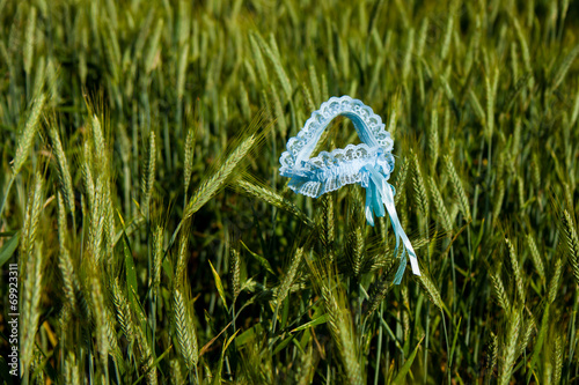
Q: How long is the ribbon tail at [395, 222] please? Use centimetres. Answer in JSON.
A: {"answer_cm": 12.3}
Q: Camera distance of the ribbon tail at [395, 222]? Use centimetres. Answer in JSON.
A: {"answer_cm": 80.8}
